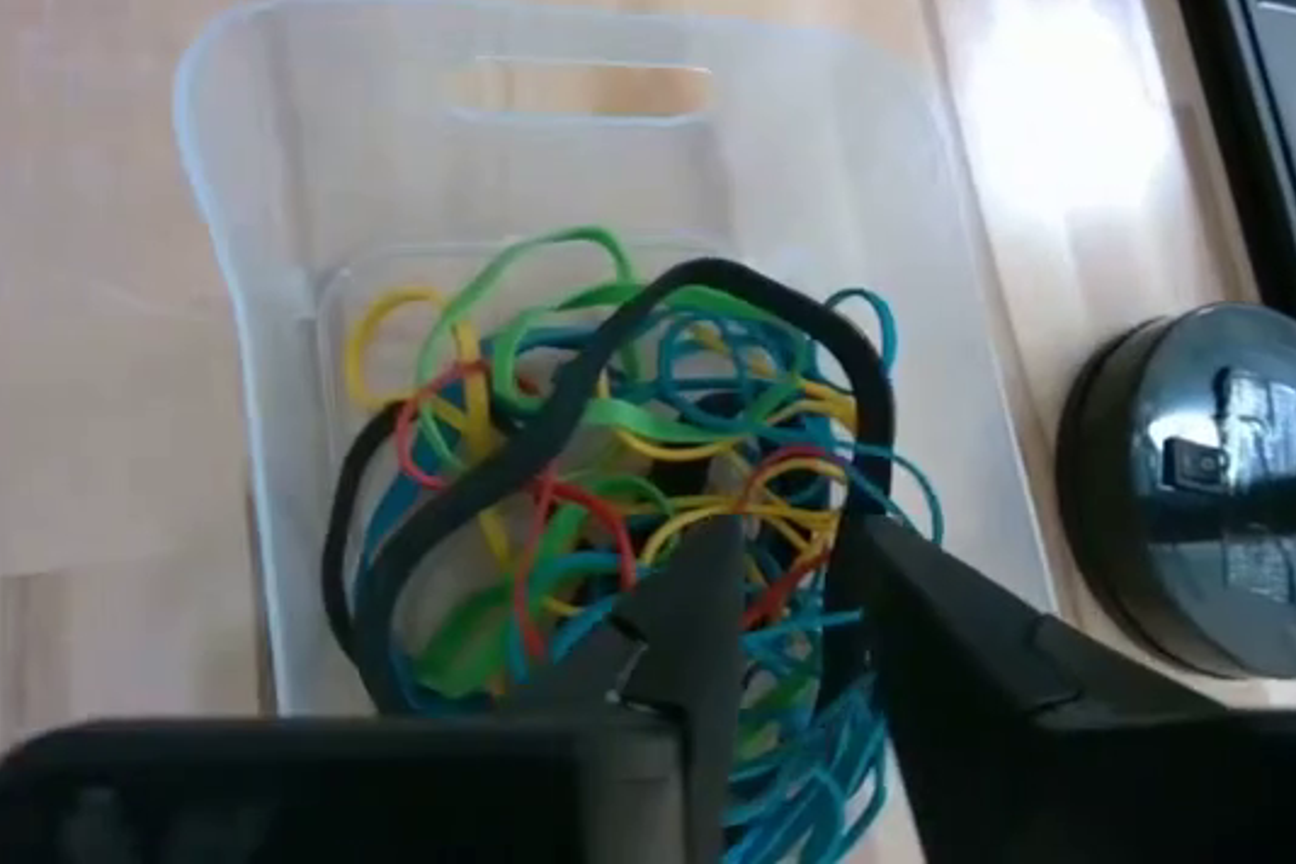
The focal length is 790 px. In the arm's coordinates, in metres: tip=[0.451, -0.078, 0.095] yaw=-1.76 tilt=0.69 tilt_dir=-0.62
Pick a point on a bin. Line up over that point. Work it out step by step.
Bin: pixel (239, 280)
Spot straight below the gripper: (653, 595)
Error right in the picture ≈ -0.103 m
Error up in the picture ≈ 0.071 m
Picture right, in the arm's axes = (cos(yaw), sin(yaw)) = (cos(-1.76), sin(-1.76)) = (-0.188, -0.982)
Picture up, in the arm's axes = (-sin(yaw), cos(yaw)) = (0.982, -0.188)
Move = error right × picture right + error up × picture up = -0.103 × (-0.188, -0.982) + 0.071 × (0.982, -0.188) = (0.089, 0.088) m
New position = tip + move = (0.451, -0.078) + (0.089, 0.088) = (0.540, 0.010) m
Length of the move = √(0.089² + 0.088²) = 0.125 m
Lined up before the move (within 0.02 m)? 0.125 ≥ 0.02, so no
